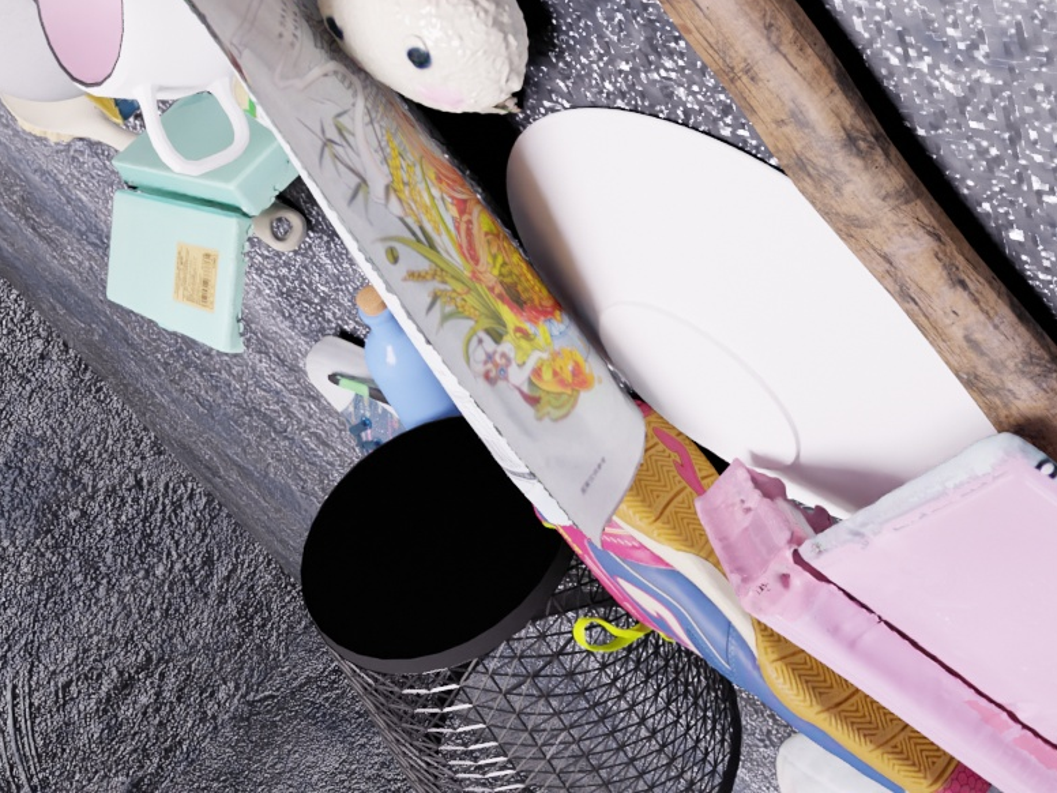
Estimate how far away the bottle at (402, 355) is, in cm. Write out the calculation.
Edges: (357, 293), (441, 419)
Real size ≈ 9.2 cm
Size in the image = √((441 - 357)² + (419 - 293)²) = 151 px
Focal length ≈ 1250 px
Distance from the camera = focal length · real size / size in the image = 1250 · 9.2 / 151 = 76.2 cm
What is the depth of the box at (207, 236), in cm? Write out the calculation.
Edges: (212, 95), (143, 317)
Real size ≈ 12.2 cm
Size in the image = √((212 - 143)² + (317 - 95)²) = 232 px
Distance from the camera = focal length · real size / size in the image = 1250 · 12.2 / 232 = 65.7 cm
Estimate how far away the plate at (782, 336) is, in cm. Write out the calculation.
Edges: (560, 110), (891, 490)
Real size ≈ 19.4 cm
Size in the image = √((891 - 560)² + (490 - 110)²) = 504 px
Distance from the camera = focal length · real size / size in the image = 1250 · 19.4 / 504 = 48.1 cm
